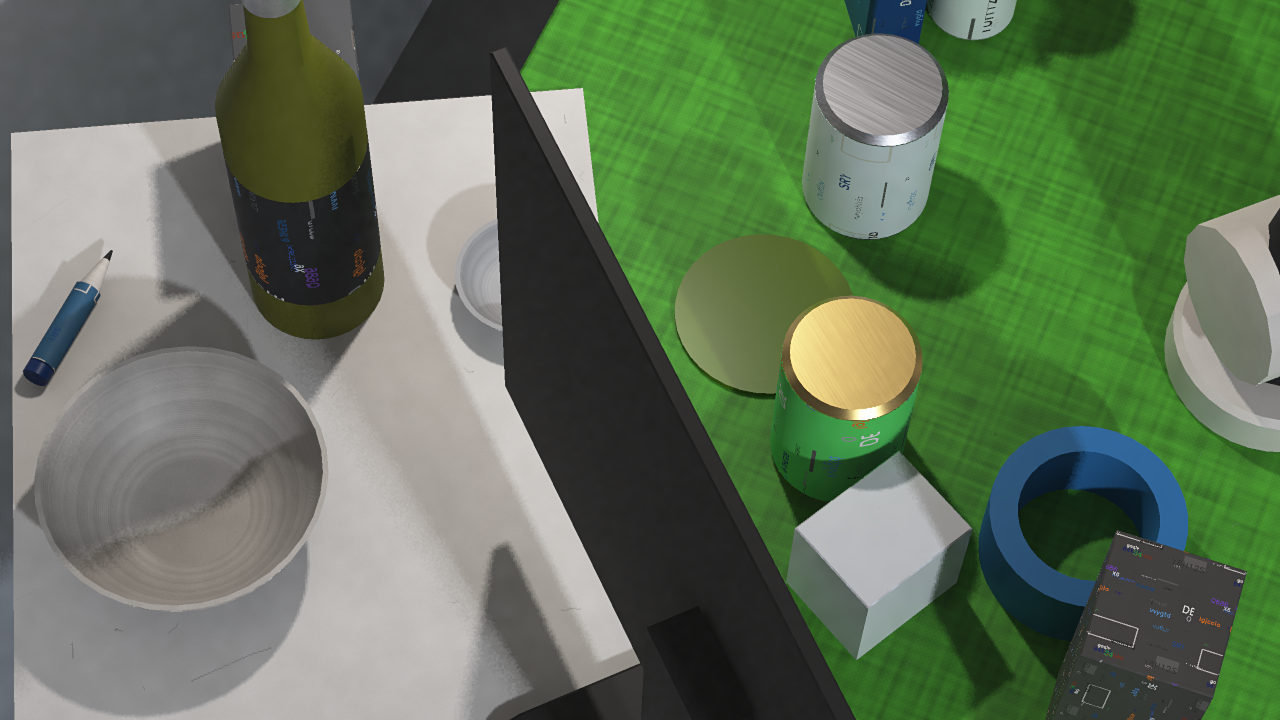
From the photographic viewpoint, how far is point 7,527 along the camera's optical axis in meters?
2.20

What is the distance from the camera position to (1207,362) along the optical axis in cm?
158.0

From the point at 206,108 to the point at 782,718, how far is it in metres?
1.22

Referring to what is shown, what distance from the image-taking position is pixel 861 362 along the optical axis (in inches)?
58.69

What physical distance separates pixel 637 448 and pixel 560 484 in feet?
0.72

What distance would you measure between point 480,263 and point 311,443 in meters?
0.16

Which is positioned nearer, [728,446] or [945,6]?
[728,446]

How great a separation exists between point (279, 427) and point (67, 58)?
0.52 meters

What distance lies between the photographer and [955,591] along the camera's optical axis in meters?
1.55

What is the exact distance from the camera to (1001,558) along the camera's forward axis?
4.965 feet

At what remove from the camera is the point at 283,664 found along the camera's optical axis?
1.52m

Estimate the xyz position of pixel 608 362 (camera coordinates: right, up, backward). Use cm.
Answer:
(-1.4, -0.1, -123.4)

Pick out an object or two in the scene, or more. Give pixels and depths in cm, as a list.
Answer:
- can [843,393]: 148.2 cm
- marker [66,325]: 159.6 cm

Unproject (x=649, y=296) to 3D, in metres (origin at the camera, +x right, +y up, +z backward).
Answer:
(0.005, 0.036, -1.632)

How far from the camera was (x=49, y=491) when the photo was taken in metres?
1.52

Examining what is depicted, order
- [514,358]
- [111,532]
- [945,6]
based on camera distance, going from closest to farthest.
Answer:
[514,358], [111,532], [945,6]

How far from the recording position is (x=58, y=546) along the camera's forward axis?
1498 millimetres

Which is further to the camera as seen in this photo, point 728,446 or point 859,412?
point 728,446
